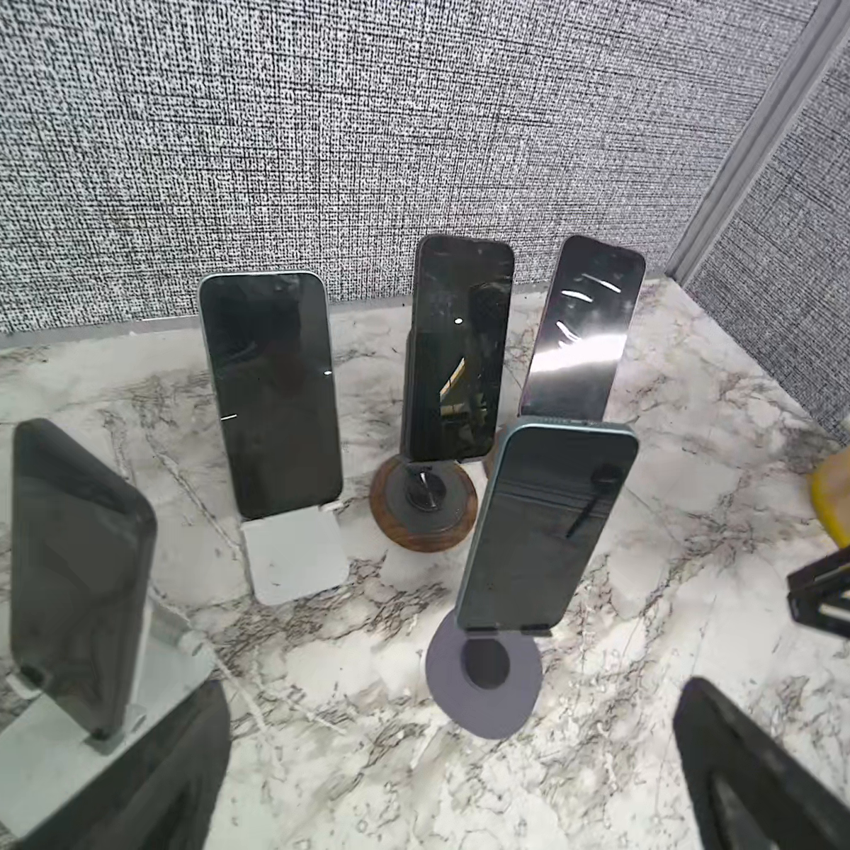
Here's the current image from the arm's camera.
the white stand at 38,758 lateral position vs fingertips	22.4 cm to the left
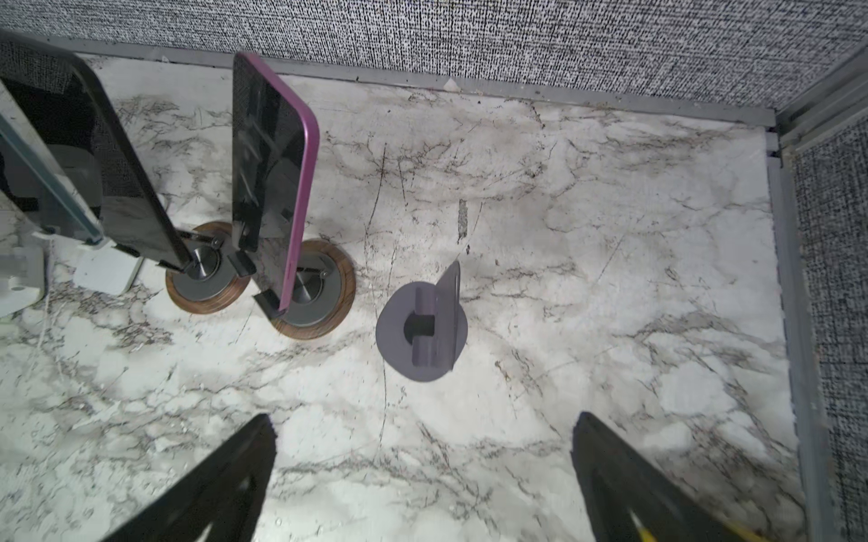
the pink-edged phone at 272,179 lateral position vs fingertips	8.1 cm to the left
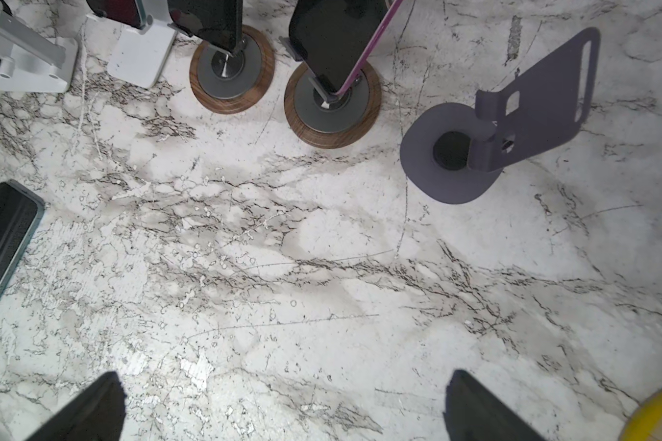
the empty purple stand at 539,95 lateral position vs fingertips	15.7 cm to the right
